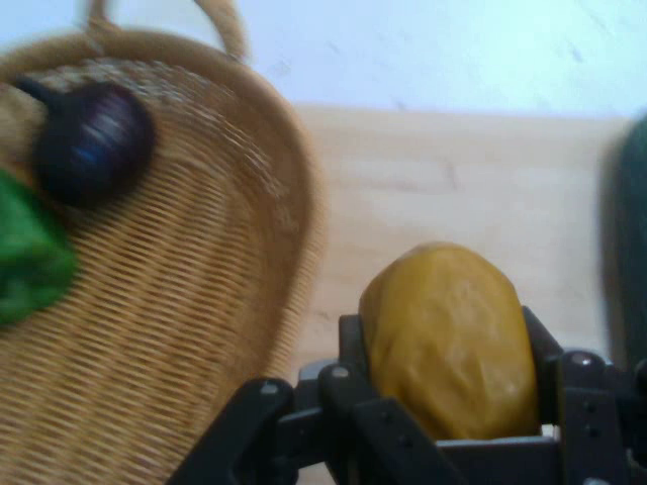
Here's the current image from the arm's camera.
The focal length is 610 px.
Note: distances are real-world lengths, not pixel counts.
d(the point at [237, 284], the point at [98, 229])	9.9 centimeters
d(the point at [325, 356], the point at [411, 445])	26.7 centimeters
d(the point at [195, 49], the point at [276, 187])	9.8 centimeters
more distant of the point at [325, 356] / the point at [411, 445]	The point at [325, 356]
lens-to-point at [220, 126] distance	40.7 centimeters
